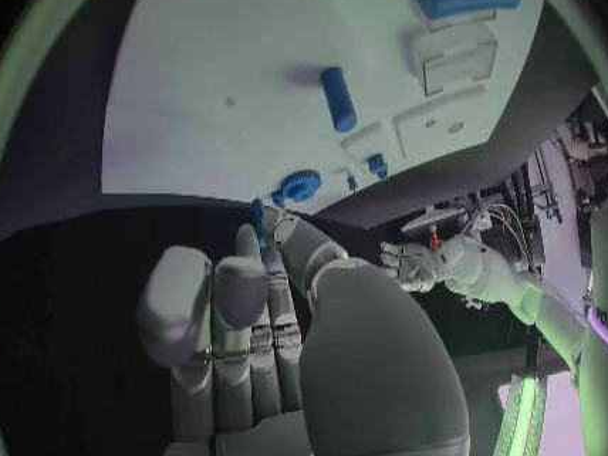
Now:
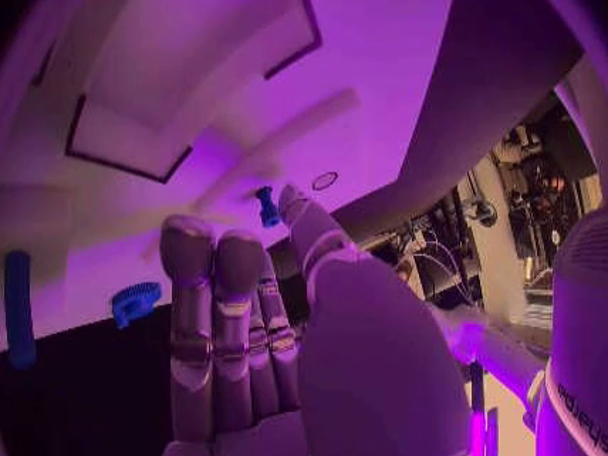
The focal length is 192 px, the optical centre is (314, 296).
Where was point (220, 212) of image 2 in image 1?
[404, 126]
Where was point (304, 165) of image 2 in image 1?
[452, 114]
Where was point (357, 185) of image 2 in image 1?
[465, 138]
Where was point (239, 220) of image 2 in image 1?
[405, 137]
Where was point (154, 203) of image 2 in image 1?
[388, 102]
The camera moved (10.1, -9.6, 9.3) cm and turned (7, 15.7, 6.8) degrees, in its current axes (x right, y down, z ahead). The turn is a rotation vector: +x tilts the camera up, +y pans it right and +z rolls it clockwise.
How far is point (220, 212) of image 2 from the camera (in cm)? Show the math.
In image 1: (404, 126)
Lens distortion: too large to triangulate
Depth: about 12.4 cm
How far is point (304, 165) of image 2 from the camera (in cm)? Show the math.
In image 1: (452, 114)
Lens distortion: too large to triangulate
Depth: about 11.9 cm
